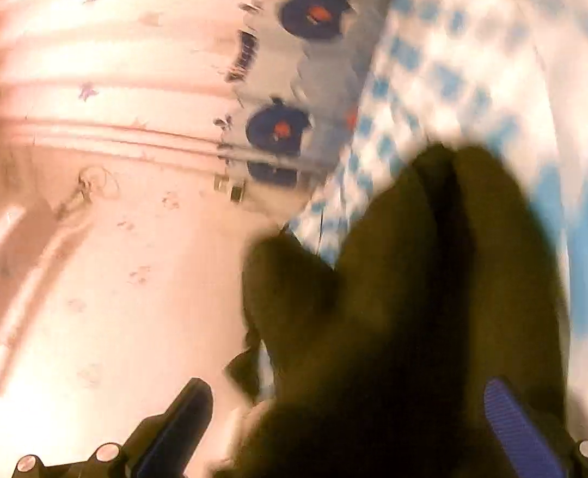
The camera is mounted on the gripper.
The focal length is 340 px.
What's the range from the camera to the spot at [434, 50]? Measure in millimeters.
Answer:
Looks like 501 mm.
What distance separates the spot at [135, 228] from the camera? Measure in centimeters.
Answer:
Close to 163.4 cm.
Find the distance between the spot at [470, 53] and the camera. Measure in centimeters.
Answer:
Somewhere near 38.6 cm.
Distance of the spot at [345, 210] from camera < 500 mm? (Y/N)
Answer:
N
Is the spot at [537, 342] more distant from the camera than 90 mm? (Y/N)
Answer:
Y
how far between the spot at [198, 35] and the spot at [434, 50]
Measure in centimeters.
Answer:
Looks like 82.3 cm.
